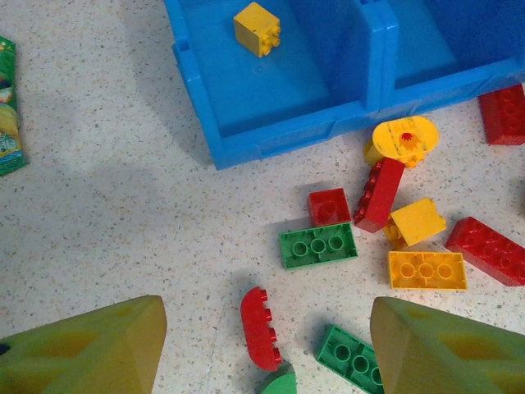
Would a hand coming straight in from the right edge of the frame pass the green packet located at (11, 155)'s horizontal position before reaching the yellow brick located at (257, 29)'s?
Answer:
no
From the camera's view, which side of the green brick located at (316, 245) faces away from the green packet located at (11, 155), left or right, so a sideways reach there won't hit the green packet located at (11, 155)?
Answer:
right
